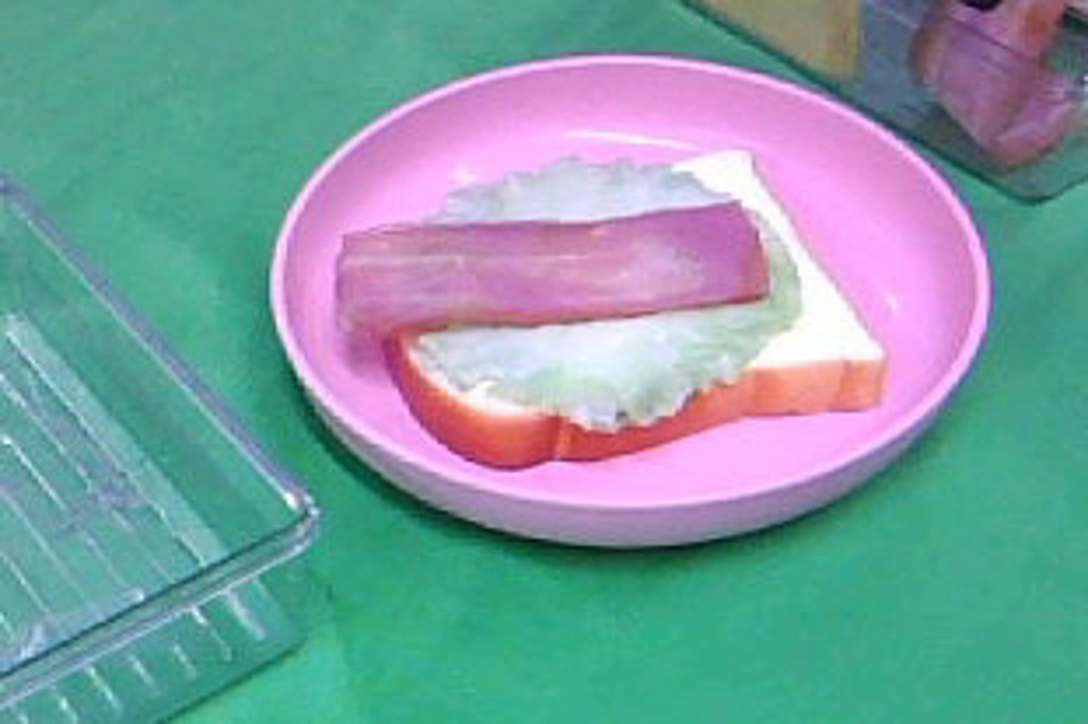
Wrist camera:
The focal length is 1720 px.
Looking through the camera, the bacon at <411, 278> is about 0.506 m away.
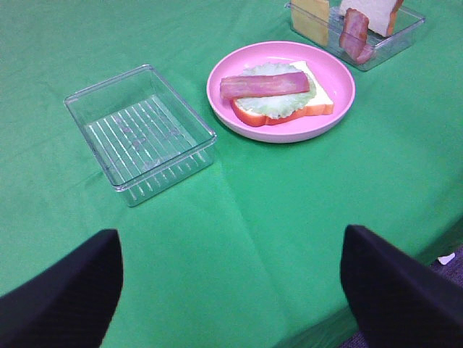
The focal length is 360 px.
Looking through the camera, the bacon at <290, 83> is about 0.505 m away.
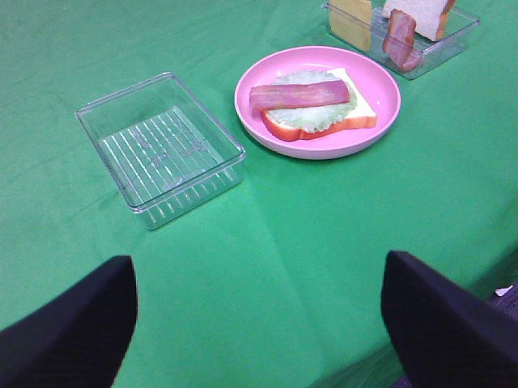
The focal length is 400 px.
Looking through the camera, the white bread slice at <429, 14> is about 0.610 m away.
